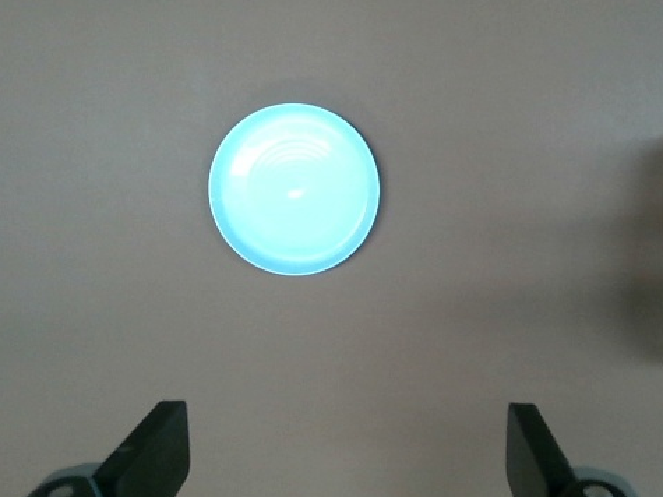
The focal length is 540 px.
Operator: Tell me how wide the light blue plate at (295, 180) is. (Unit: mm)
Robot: 186 mm
